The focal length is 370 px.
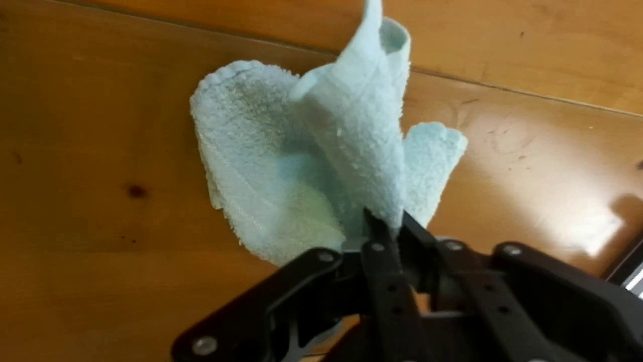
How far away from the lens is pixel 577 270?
110 mm

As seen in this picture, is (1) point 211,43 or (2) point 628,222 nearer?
(1) point 211,43

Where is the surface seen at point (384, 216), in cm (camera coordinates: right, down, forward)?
(2.6, 1.4, 15.5)

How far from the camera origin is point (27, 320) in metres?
0.267

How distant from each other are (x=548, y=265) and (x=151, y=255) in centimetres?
24.6

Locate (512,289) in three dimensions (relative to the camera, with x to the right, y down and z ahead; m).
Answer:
(0.059, 0.033, 0.116)

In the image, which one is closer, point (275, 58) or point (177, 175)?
point (275, 58)

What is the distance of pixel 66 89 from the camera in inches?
7.32

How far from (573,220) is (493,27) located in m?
0.270

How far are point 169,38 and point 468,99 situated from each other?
0.656 ft

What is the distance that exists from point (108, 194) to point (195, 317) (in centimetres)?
14.4

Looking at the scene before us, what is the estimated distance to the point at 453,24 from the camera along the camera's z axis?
229 mm

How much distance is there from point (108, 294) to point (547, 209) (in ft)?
1.334

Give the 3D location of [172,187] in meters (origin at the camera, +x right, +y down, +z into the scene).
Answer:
(-0.097, 0.003, 0.237)

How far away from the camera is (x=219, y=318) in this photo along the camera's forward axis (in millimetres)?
93

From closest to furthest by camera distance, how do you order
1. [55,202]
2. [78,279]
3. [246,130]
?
[246,130] < [55,202] < [78,279]

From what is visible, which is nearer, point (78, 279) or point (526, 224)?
point (78, 279)

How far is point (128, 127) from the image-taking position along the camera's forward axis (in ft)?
0.677

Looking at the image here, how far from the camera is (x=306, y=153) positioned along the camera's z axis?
0.191m

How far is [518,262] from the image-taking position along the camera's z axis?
115 mm

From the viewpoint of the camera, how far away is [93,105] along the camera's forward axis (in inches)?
7.63

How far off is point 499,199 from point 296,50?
0.801ft

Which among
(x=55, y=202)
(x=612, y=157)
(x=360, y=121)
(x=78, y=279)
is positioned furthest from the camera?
(x=612, y=157)
